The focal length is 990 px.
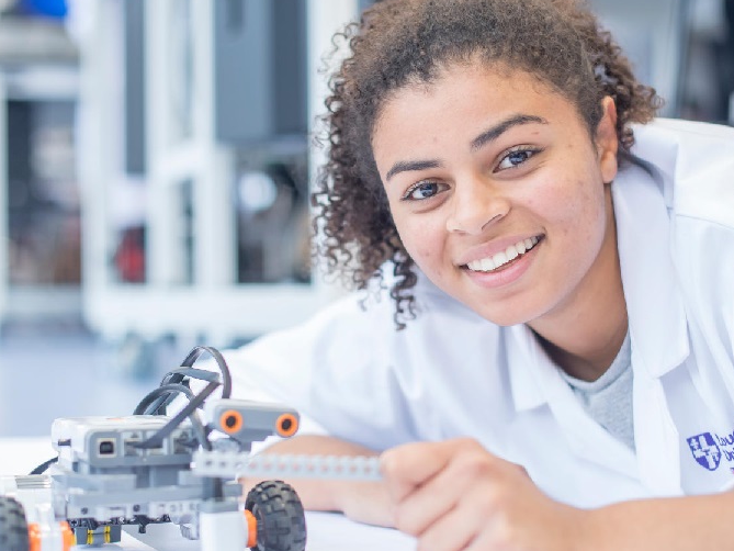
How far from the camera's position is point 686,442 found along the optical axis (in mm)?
821

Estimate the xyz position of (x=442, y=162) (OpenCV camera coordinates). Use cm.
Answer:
(6, -9, 77)

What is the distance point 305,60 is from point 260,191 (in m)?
1.21

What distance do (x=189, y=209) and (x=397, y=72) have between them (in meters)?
2.23

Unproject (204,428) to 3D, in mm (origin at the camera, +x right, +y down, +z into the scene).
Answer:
(-101, 95, 616)

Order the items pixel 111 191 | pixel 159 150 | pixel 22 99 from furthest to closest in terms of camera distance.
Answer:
pixel 22 99
pixel 111 191
pixel 159 150

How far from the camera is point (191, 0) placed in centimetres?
246

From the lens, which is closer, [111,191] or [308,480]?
[308,480]

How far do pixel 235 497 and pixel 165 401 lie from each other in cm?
17

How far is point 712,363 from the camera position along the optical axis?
79cm

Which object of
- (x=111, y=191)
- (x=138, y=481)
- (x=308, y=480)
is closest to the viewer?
(x=138, y=481)

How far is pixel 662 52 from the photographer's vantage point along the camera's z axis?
384 cm

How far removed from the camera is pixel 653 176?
0.90m

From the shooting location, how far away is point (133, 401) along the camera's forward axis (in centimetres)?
218

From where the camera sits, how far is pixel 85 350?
4.04 m

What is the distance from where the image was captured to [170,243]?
278cm

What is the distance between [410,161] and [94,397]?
66.1 inches

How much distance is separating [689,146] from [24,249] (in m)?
5.32

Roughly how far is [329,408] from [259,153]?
5.31 feet

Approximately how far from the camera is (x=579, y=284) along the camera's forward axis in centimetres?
88

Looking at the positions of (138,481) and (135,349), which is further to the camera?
(135,349)

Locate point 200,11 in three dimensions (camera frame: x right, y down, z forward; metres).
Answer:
(-0.39, -0.61, 2.32)

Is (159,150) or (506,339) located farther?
(159,150)
